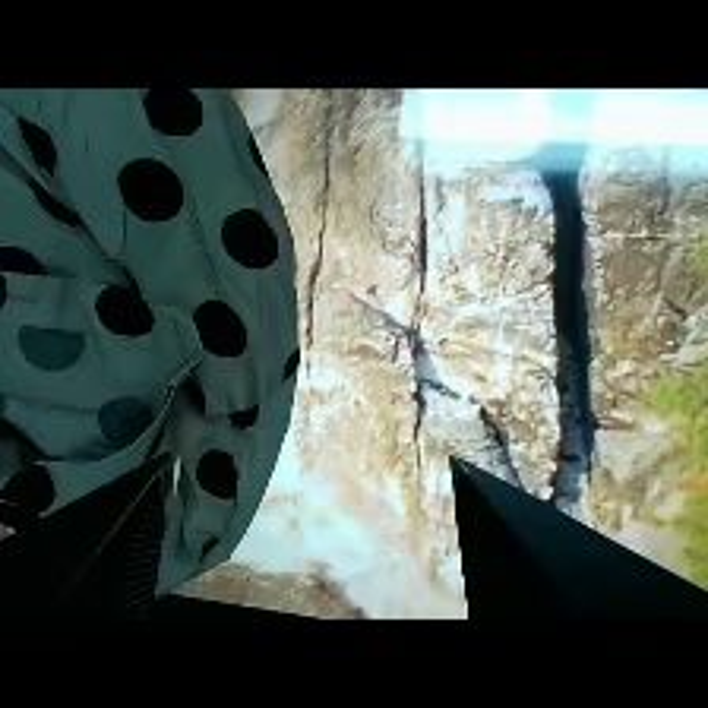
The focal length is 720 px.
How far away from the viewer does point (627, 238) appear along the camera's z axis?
0.320m

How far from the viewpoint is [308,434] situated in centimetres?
34.7

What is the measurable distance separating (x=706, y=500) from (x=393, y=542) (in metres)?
0.136

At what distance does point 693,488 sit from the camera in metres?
0.314

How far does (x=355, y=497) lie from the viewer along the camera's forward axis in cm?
34.4

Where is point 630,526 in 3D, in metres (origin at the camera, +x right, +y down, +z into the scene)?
(0.142, 0.058, 0.318)

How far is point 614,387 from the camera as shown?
1.053 feet

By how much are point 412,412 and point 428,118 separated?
0.136 meters

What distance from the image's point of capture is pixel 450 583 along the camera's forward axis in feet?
1.095

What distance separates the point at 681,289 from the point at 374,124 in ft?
0.508

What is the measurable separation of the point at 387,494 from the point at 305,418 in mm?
53

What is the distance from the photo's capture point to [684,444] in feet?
1.034

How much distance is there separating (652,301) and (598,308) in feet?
0.073

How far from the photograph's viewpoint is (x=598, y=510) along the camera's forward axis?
1.054 ft

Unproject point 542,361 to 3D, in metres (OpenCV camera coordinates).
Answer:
(0.106, -0.014, 0.326)

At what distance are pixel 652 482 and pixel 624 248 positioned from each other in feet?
0.340

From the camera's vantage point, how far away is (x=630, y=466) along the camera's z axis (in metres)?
0.319

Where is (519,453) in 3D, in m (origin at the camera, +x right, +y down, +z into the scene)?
(0.096, 0.027, 0.328)
